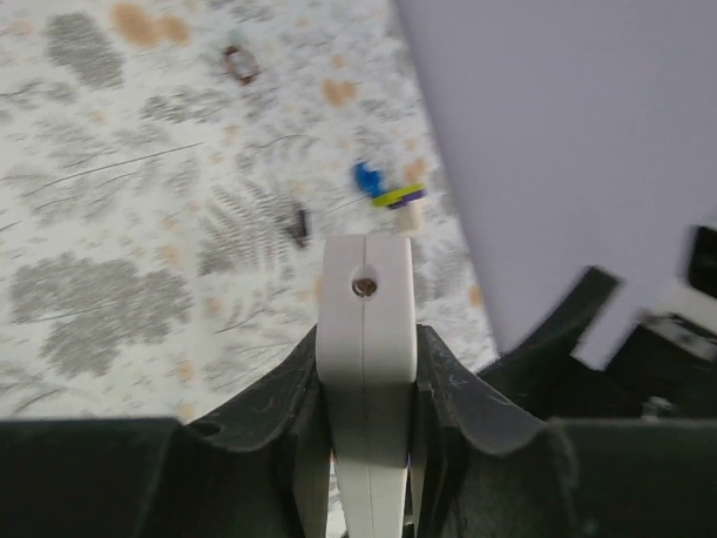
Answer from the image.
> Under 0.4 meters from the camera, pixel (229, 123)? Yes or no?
No.
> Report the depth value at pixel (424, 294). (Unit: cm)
Approximately 73.1 centimeters.
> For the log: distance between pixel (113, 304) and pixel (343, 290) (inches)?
About 13.1 inches.
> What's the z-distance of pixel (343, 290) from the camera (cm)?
Estimated at 10.7 centimeters.
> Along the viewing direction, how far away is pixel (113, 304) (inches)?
I'd estimate 15.2 inches.
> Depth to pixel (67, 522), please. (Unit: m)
About 0.031 meters from the camera.
